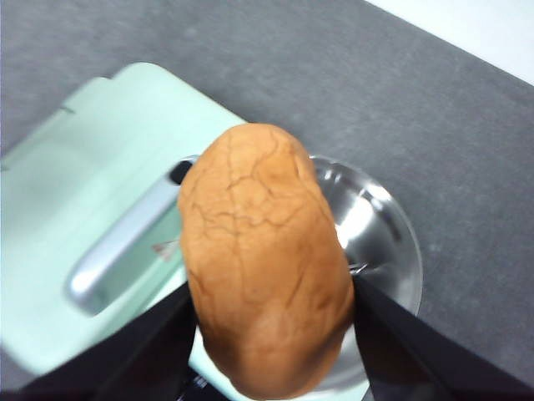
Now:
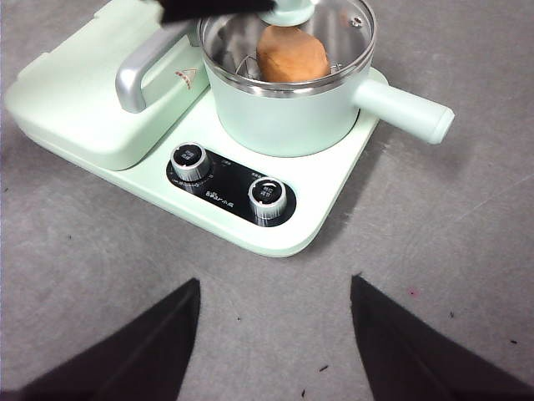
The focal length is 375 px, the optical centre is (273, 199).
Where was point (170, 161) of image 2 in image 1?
hidden
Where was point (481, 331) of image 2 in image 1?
out of view
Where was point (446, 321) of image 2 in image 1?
out of view
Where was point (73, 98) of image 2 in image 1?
[13, 271]
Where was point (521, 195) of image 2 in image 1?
out of view
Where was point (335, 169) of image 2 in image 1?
out of view
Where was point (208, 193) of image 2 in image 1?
out of view
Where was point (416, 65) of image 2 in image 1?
[453, 213]
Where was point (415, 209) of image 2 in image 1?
out of view
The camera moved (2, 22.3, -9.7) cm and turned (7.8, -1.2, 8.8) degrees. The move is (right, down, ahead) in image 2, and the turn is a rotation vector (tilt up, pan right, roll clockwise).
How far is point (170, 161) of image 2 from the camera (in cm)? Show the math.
Match in image 1: hidden, so can't triangulate
Depth by eye ≈ 36.8 cm
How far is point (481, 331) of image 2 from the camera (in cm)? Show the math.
Match in image 1: out of view, so can't triangulate
Depth by eye ≈ 33.2 cm
